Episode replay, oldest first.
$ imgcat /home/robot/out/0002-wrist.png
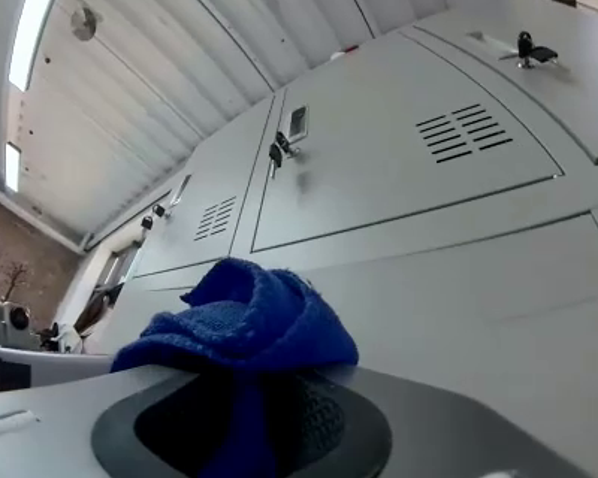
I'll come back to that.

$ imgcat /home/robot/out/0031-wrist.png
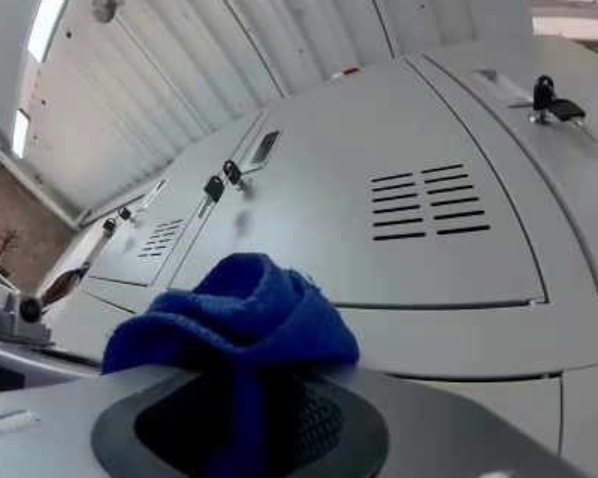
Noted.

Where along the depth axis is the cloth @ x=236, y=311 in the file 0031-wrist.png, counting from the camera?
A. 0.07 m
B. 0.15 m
A. 0.07 m
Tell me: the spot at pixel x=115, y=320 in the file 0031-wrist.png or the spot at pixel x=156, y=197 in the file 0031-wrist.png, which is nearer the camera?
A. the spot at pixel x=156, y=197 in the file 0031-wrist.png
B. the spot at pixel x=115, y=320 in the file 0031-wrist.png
B. the spot at pixel x=115, y=320 in the file 0031-wrist.png
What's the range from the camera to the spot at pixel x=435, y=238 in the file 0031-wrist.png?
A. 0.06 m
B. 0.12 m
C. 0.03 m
B. 0.12 m
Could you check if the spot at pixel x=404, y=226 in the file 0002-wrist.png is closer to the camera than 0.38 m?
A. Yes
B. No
A. Yes
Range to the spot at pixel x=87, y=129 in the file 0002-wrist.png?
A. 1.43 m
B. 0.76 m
A. 1.43 m
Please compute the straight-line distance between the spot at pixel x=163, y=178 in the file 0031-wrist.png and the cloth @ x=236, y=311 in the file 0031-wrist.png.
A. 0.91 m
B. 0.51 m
B. 0.51 m
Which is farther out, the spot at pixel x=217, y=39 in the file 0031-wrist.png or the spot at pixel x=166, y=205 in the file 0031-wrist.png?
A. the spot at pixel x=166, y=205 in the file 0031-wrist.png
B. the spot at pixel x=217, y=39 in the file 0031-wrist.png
B. the spot at pixel x=217, y=39 in the file 0031-wrist.png
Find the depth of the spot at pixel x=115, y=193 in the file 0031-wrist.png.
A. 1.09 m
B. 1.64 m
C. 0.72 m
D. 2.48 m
D. 2.48 m
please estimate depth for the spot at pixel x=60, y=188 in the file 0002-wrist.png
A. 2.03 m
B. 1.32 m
A. 2.03 m
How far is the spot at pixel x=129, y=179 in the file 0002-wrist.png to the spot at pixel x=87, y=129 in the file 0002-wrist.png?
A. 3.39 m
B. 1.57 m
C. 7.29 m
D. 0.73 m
D. 0.73 m
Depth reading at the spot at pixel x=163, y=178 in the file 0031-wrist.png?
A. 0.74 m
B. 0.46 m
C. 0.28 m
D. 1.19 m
B. 0.46 m
